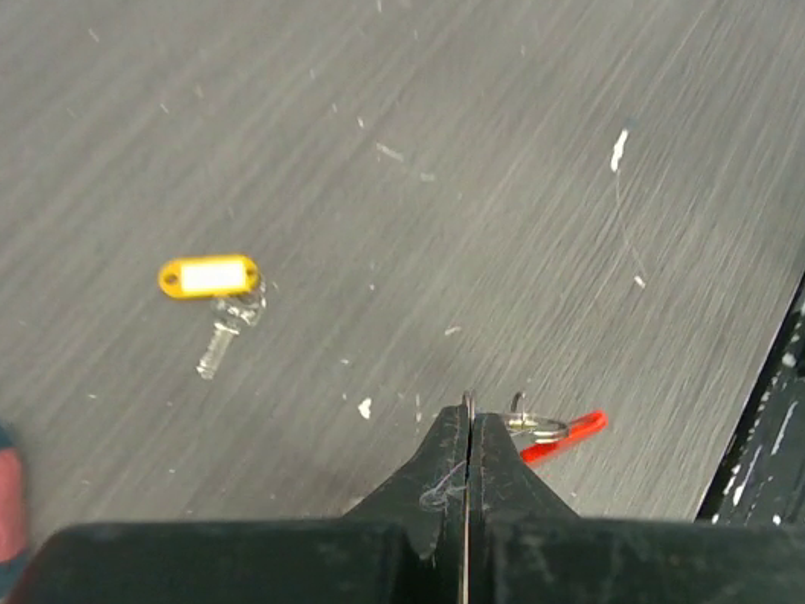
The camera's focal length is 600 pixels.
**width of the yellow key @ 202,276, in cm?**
2.1 centimeters

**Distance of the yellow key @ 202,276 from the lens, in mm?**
305 millimeters

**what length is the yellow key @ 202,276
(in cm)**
4.9 centimeters

